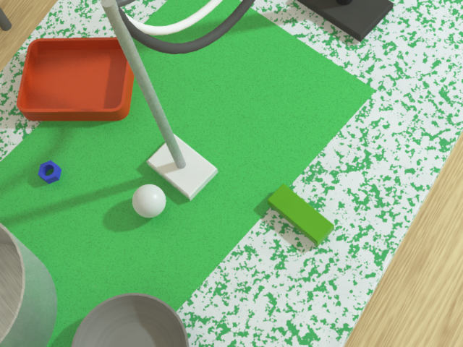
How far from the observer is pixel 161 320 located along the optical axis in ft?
2.94

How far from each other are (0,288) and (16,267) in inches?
1.30

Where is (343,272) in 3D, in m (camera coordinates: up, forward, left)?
(-0.120, 0.907, -0.136)

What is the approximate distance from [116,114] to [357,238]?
14.29 inches

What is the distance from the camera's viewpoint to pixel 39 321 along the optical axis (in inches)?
34.46

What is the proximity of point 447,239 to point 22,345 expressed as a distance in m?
0.97

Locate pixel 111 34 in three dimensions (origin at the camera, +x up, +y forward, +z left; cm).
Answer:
(20.4, 109.5, 17.7)

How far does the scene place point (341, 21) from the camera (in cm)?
103.4

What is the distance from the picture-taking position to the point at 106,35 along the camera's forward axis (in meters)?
1.09

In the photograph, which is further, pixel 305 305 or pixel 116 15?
pixel 305 305

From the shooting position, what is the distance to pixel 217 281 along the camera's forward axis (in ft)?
3.03

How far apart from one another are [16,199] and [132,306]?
23.2 centimetres

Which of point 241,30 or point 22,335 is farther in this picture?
point 241,30

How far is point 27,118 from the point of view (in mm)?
1048

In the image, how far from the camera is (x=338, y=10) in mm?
1042

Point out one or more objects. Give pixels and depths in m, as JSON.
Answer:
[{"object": "tray", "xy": [75, 80], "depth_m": 1.064}, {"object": "block", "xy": [300, 215], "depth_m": 0.924}]

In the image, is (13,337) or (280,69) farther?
(280,69)

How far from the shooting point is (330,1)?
105.0 centimetres
